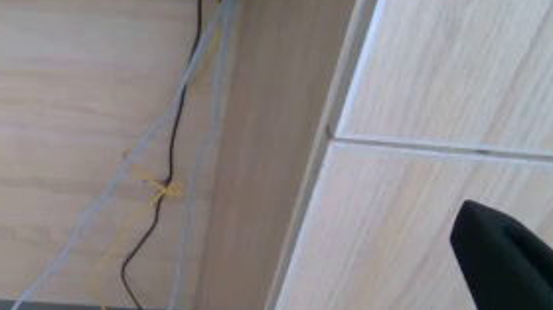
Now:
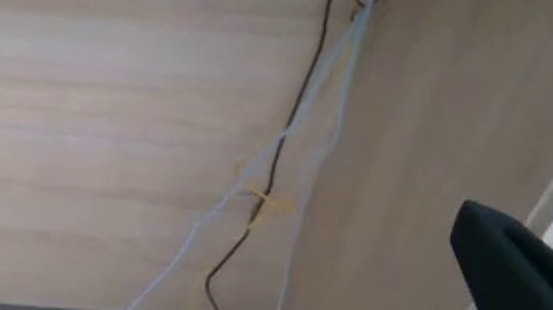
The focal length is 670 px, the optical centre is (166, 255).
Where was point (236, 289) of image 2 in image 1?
[150, 277]
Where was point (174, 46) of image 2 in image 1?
[58, 31]
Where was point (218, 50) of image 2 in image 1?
[101, 35]
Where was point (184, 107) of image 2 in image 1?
[76, 94]
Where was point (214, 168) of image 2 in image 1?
[114, 156]
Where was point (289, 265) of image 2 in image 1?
[201, 254]
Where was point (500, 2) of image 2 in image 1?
out of view
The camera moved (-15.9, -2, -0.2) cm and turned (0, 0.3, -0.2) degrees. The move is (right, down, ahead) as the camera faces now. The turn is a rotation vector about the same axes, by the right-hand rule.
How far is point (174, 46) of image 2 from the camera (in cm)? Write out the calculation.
In image 1: (58, 31)
Lens distortion: small
With the camera's turn undone = (58, 31) rotated by (0, -0.3, 0.2) degrees = (55, 30)
Shift in x = 55 - 174 = -119 px
Pixels from centre = 55 - 166 = -111 px
Depth = (focal length × move right - pixels from centre × move ahead) / shift = (670 × (-15.9) - (-111) × (-0.2)) / (-119) = (-10653 - 22.2) / (-119) = -10675.2 / (-119) = 89.7 cm
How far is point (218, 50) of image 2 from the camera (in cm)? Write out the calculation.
In image 1: (101, 35)
Lens distortion: small
With the camera's turn undone = (101, 35) rotated by (0, -0.3, 0.2) degrees = (98, 35)
Shift in x = 98 - 218 = -120 px
Pixels from centre = 98 - 166 = -68 px
Depth = (focal length × move right - pixels from centre × move ahead) / shift = (670 × (-15.9) - (-68) × (-0.2)) / (-120) = (-10653 - 13.6) / (-120) = -10666.6 / (-120) = 88.9 cm
